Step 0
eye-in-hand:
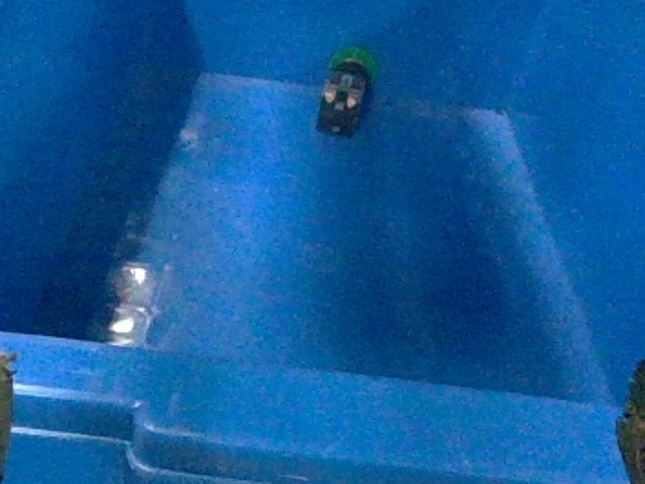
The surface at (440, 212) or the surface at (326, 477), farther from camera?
The surface at (440, 212).

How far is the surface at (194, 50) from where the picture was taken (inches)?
23.9 inches.

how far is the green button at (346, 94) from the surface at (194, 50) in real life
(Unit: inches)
5.7 inches.

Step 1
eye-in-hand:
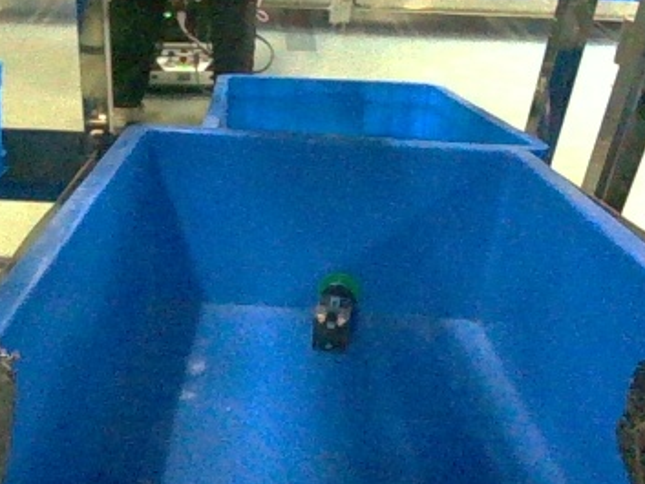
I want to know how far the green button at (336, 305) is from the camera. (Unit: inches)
25.2 inches.

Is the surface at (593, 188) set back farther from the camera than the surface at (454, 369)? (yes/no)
Yes.

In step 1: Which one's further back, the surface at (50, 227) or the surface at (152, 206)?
The surface at (152, 206).

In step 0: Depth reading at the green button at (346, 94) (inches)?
22.0 inches.

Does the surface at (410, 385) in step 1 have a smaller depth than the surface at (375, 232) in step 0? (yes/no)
No.

